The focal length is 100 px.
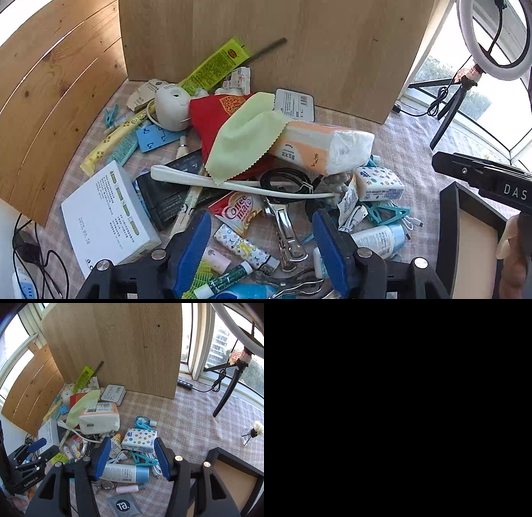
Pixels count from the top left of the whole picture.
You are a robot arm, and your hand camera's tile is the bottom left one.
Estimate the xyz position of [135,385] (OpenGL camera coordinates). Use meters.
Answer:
(0.009, 0.086, -0.310)

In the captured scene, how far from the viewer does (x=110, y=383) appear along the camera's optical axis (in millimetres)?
345

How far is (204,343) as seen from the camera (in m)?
0.174

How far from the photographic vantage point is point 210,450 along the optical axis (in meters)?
0.191

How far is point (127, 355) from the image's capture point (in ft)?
0.776

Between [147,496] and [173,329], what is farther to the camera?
[147,496]

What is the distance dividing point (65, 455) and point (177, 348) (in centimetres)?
43.5

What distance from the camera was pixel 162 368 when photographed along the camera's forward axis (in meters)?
0.228

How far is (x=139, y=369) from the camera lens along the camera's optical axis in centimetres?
25.9

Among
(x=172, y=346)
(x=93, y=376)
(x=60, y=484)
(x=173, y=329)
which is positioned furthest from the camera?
(x=93, y=376)

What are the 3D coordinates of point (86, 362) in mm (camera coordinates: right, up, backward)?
(-163, 178, -305)

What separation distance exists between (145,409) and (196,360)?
0.774ft

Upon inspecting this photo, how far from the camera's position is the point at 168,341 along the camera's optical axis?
0.168m

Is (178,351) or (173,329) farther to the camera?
(178,351)

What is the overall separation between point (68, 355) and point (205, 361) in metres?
0.505

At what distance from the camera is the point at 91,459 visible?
74 mm

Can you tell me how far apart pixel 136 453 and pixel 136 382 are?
0.662 ft
